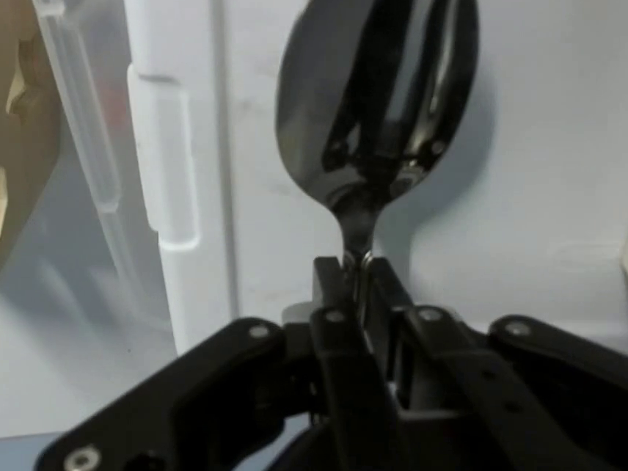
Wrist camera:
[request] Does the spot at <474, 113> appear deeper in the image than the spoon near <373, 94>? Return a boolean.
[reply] true
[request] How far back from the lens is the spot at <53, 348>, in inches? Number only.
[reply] 16
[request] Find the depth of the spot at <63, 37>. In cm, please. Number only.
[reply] 14
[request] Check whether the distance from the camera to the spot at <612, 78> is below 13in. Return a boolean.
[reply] true
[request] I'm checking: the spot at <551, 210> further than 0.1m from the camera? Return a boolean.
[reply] true
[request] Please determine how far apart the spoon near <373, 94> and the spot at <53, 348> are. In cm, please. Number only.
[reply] 35
